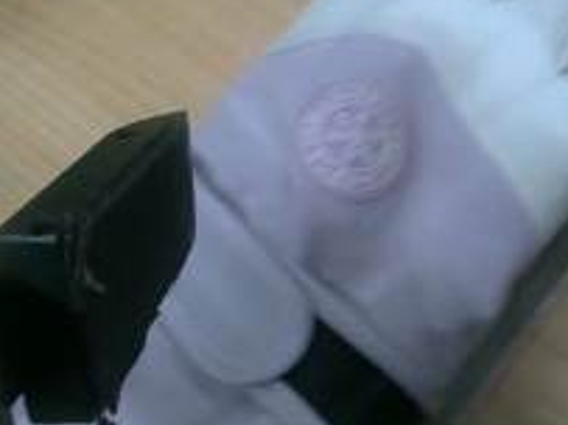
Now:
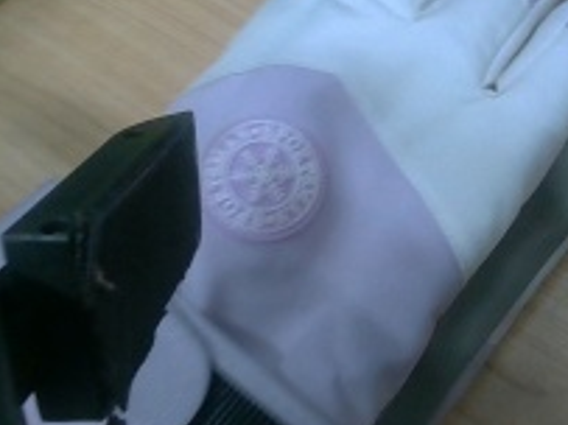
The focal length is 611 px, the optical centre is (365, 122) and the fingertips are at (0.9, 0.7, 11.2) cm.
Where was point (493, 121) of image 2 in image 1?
[567, 103]
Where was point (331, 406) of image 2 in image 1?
[422, 356]
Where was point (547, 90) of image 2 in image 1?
out of view
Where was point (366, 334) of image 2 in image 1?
[448, 292]
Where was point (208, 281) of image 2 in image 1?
[303, 234]
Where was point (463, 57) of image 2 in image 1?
[539, 40]
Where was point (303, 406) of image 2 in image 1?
[398, 354]
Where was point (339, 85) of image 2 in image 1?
[423, 57]
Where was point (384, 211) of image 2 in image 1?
[461, 180]
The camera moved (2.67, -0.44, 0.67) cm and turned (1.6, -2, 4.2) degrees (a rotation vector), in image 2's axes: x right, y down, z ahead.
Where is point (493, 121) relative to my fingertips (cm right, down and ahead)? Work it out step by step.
In image 1: (567, 103)
Lens distortion: small
With the camera's turn undone = (567, 103) rotated by (-1.6, 2, -4.2) degrees = (589, 104)
Disparity in x = 589 − 493 = 96 px
Pixels from centre = 589 − 365 = 224 px
Depth = (focal length × move right − pixels from centre × move ahead) / disparity = (611 × 2.67 − 224 × 0.67) / 96 = (1631.37 − 150.08) / 96 = 1481.29 / 96 = 15.4 cm
Right of the camera = (x − centre x) × depth / focal length = (493 − 365) × 15.4 / 611 = 3.2 cm
Down from the camera = (y − centre y) × depth / focal length = (121 − 122) × 15.4 / 611 = 0.0 cm
From the fingertips = (right, down, depth) − fingertips = (3.2, 0.0, 15.4) − (0.9, 0.7, 11.2) = (2.3, -0.7, 4.2) cm
Is that point where the fingertips would close? no
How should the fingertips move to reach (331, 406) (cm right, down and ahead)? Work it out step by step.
In image 1: (422, 356)
Lens distortion: small
With the camera's turn undone = (422, 356) rotated by (-1.6, 2, -4.2) degrees = (462, 371)
Disparity in x = 462 − 331 = 131 px
Pixels from centre = 462 − 365 = 97 px
Depth = (focal length × move right − pixels from centre × move ahead) / disparity = (611 × 2.67 − 97 × 0.67) / 131 = (1631.37 − 64.99) / 131 = 1566.38 / 131 = 12.0 cm
Right of the camera = (x − centre x) × depth / focal length = (331 − 365) × 12.0 / 611 = -0.7 cm
Down from the camera = (y − centre y) × depth / focal length = (406 − 122) × 12.0 / 611 = 5.6 cm
From the fingertips = (right, down, depth) − fingertips = (-0.7, 5.6, 12.0) − (0.9, 0.7, 11.2) = (-1.6, 4.9, 0.8) cm
Is that point where the fingertips would close? no
